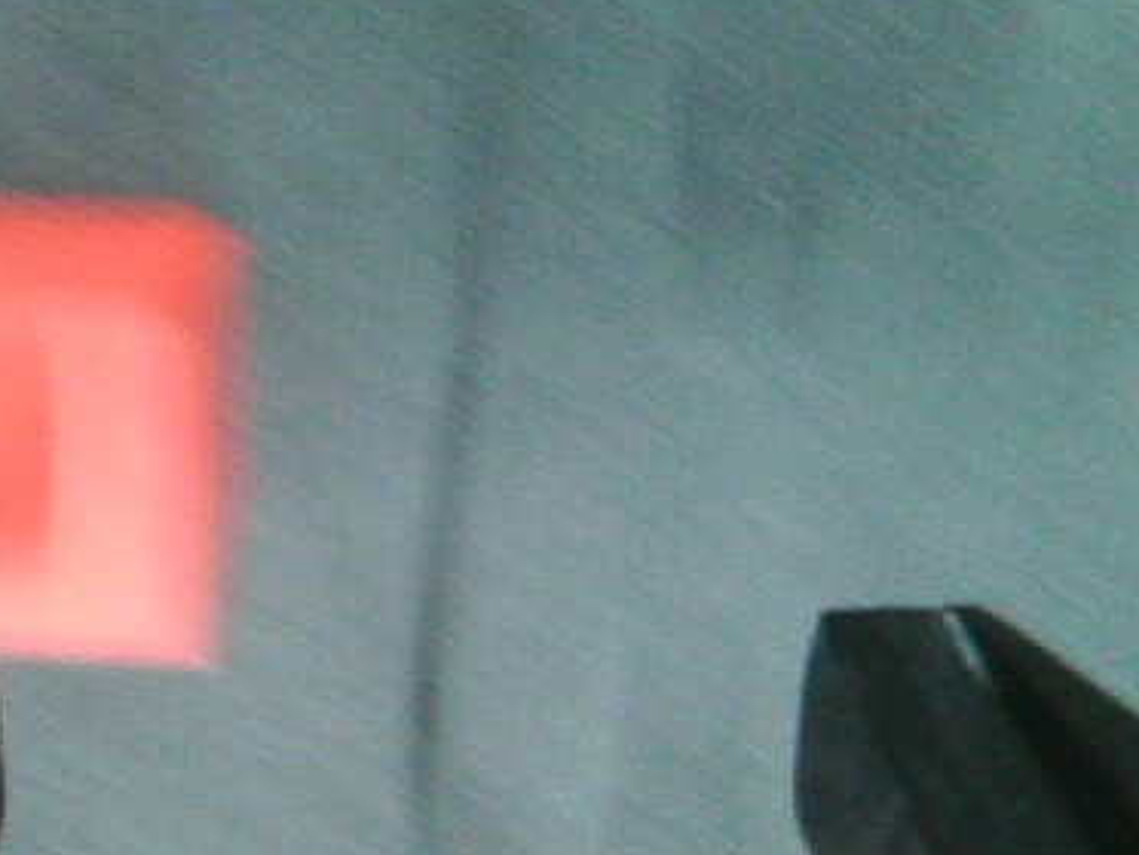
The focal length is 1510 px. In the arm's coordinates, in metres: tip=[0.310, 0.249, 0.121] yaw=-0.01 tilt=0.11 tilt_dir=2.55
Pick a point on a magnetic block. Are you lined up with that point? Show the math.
Magnetic block: at (7, 375)
Going straight down, the gripper lands at: (414, 440)
Offset right in the image ≈ -0.041 m
Offset up in the image ≈ 0.010 m
Image right, in the arm's axes = (cos(yaw), sin(yaw)) = (cos(-0.01), sin(-0.01)) = (1.000, -0.010)
Image up, in the arm's axes = (-sin(yaw), cos(yaw)) = (0.010, 1.000)
Move = offset right × image right + offset up × image up = -0.041 × (1.000, -0.010) + 0.010 × (0.010, 1.000) = (-0.041, 0.010) m
Goal = tip + move = (0.310, 0.249) + (-0.041, 0.010) = (0.269, 0.259) m
Length of the move = √((-0.041)² + 0.010²) = 0.042 m
Lined up (within 0.02 m)? 0.042 ≥ 0.02, so no
